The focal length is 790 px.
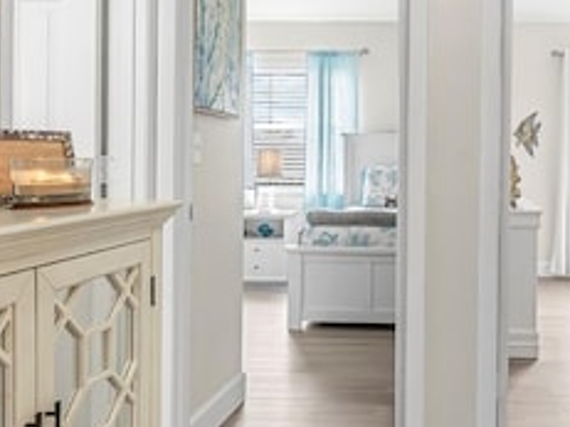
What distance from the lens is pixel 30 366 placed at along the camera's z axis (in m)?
1.32

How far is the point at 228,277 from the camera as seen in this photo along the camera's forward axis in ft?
11.6

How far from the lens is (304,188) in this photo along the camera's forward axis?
760 centimetres

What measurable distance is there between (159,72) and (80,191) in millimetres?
1189

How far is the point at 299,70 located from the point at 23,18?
511 cm

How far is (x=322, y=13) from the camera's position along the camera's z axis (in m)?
7.26

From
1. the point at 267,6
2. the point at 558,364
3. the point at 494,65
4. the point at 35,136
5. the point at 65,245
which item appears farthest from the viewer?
the point at 267,6

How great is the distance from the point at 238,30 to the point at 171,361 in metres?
1.55

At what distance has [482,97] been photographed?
99.0 inches

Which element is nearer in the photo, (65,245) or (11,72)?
(65,245)

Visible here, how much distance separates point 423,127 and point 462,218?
330mm

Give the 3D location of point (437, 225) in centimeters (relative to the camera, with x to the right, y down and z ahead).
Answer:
(51, 4, 258)

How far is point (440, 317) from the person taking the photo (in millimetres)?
2600

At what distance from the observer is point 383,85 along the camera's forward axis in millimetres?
7455

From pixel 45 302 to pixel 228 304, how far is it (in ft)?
7.21

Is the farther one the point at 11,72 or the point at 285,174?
the point at 285,174

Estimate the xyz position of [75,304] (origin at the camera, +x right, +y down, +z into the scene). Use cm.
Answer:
(-34, 15, 146)

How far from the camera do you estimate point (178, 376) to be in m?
2.90

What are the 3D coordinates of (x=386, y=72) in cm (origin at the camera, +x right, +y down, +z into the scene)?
(98, -135, 746)

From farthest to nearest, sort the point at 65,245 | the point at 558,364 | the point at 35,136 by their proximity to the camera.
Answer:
the point at 558,364 > the point at 35,136 > the point at 65,245

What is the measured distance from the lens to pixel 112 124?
108 inches

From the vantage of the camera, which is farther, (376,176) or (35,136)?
(376,176)

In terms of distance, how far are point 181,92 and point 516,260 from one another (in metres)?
2.31
